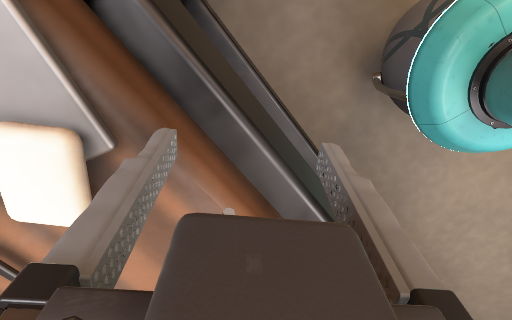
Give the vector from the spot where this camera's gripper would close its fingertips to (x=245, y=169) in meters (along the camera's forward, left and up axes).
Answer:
(0.059, 0.004, -0.014)

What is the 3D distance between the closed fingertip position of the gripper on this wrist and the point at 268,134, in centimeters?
6.8

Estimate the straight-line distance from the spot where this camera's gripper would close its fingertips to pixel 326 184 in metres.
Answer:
0.048

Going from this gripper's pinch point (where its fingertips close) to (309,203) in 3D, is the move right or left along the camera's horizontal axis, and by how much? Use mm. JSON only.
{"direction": "right", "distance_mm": 48}

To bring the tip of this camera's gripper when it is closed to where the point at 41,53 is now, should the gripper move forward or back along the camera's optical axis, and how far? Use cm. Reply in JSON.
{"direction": "back", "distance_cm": 3.3}

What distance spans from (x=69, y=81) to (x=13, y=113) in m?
0.036

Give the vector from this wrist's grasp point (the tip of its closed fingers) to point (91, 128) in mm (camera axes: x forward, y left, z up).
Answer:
(-16, 81, 10)

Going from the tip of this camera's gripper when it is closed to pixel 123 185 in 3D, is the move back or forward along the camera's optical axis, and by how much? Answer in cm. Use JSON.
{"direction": "back", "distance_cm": 6.1}

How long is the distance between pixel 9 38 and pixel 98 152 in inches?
2.48

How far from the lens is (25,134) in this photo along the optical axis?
0.456 ft

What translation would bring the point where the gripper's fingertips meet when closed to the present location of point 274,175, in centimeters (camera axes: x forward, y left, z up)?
(6.1, -1.9, -1.8)

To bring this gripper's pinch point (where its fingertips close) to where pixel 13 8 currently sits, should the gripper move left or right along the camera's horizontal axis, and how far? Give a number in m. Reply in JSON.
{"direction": "left", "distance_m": 0.101}

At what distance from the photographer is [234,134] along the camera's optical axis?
214 mm

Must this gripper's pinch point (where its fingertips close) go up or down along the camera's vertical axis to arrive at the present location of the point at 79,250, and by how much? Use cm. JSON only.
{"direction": "down", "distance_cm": 3.1}

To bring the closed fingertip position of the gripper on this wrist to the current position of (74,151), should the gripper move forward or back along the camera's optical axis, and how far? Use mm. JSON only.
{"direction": "back", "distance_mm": 23}

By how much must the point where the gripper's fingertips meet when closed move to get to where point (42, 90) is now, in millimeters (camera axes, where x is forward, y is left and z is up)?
(-25, 100, 28)

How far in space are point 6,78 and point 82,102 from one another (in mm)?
35

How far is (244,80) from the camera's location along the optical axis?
68.2 cm

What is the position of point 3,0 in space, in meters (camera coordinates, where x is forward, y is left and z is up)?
(0.125, 0.108, 0.068)

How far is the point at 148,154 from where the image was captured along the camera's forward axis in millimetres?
131
